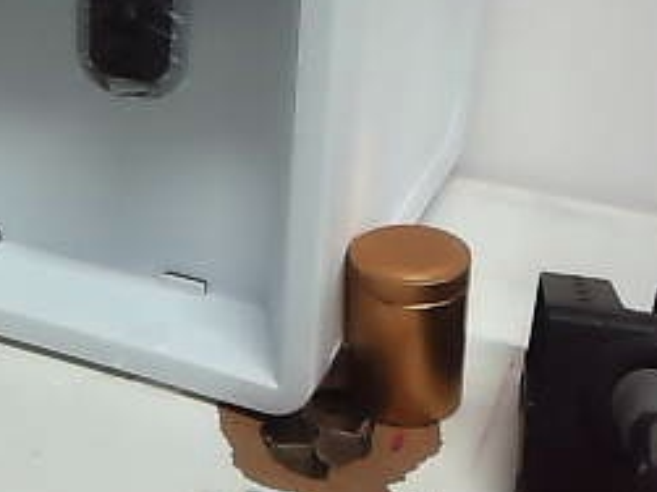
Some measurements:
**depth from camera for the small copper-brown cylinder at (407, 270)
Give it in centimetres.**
About 43.7 cm from the camera.

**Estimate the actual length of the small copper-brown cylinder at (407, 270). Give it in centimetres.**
Roughly 7.6 cm.

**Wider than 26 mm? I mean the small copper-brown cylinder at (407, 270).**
Yes

